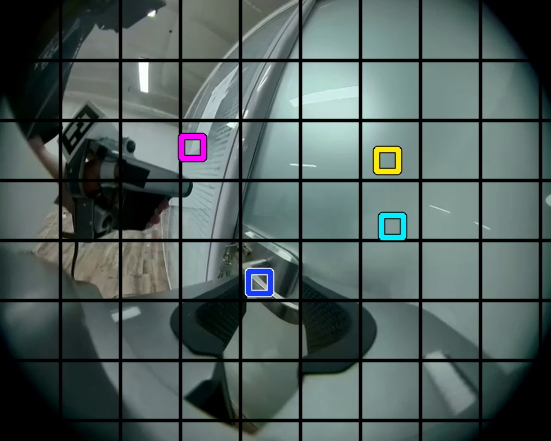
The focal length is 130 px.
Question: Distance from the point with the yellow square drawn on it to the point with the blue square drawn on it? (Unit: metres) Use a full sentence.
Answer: Taking depth into account, the point with the blue square drawn on it and the point with the yellow square drawn on it are 0.17 m apart.

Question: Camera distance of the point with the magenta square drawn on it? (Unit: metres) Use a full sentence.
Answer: The distance from the camera to the point with the magenta square drawn on it is 0.46 m.

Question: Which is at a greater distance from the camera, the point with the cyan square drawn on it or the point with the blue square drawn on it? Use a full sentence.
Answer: From the camera's viewpoint, the farther of the point with the cyan square drawn on it and the point with the blue square drawn on it is the point with the blue square drawn on it.

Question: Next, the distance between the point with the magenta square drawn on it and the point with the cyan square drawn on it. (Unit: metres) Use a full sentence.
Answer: The segment joining the point with the magenta square drawn on it and the point with the cyan square drawn on it has a length of 0.66 m.

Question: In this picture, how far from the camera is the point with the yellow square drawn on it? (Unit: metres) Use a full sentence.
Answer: In this image, the depth of the point with the yellow square drawn on it is roughly 0.09 m.

